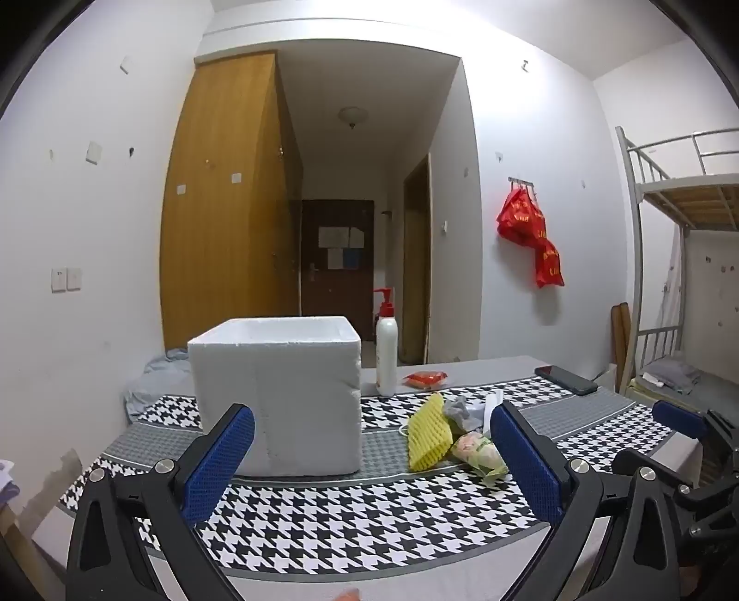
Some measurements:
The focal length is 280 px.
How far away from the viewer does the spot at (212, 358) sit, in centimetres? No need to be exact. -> 24 cm
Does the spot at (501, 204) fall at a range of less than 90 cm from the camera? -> nope
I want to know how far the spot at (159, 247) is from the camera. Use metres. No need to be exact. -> 1.27 m
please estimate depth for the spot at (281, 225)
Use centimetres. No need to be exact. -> 234 cm
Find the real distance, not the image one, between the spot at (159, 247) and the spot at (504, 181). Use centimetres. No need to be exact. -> 206 cm
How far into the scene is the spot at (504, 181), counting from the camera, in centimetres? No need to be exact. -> 141 cm
